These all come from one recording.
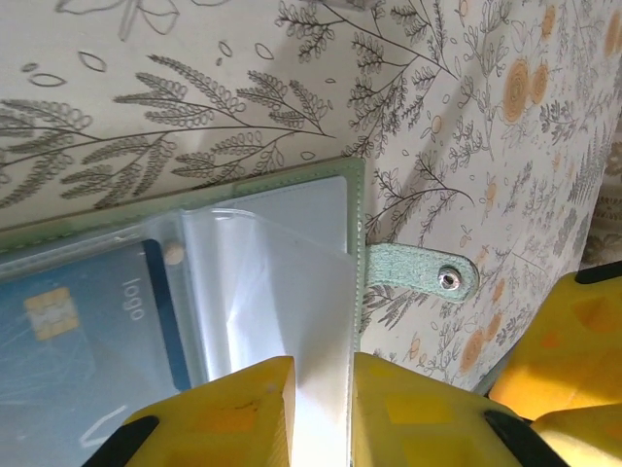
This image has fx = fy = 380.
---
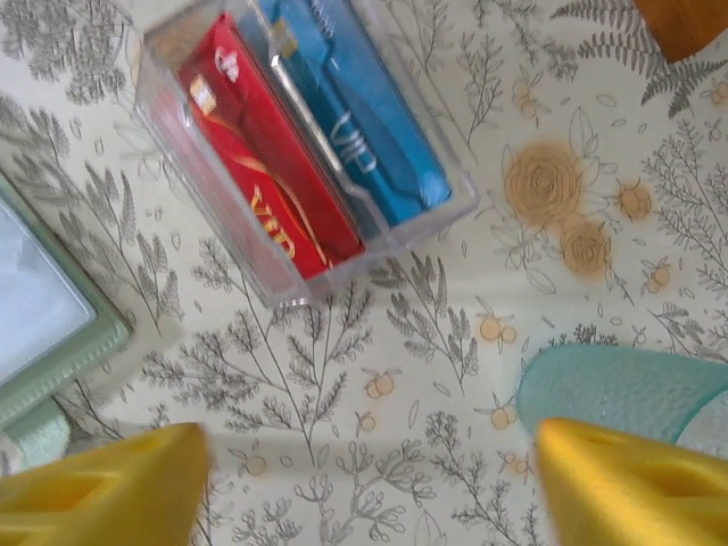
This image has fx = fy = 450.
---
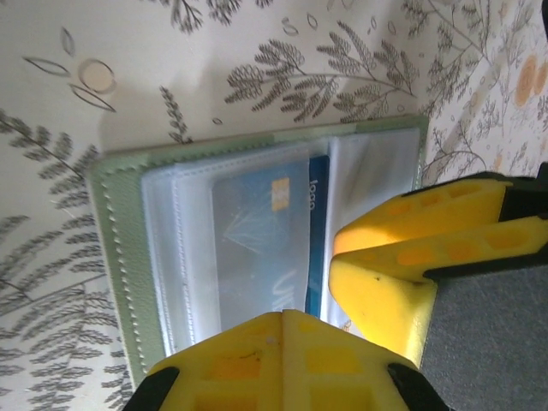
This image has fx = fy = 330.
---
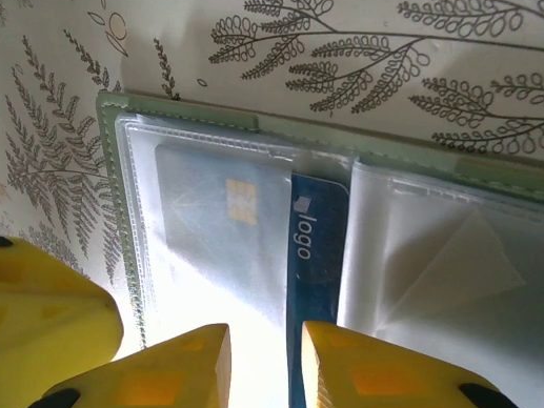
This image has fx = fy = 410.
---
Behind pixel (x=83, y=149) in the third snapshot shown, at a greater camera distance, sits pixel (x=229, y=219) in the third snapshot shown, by 3 centimeters.
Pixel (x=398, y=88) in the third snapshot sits 16 centimeters from the camera.
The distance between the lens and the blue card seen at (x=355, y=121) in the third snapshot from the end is 15 centimeters.
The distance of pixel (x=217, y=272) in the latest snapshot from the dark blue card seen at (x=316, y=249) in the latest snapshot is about 4 centimeters.
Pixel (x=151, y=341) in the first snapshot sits 10 centimeters from the camera.
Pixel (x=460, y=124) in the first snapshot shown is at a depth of 20 centimeters.
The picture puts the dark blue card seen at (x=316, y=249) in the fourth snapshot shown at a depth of 10 centimeters.
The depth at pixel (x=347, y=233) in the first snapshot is 15 centimeters.
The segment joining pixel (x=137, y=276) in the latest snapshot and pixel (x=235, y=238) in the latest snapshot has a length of 6 centimeters.
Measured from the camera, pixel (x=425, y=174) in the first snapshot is 19 centimeters away.
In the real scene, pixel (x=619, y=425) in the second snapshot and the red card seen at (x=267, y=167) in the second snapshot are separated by 16 centimeters, point to point.
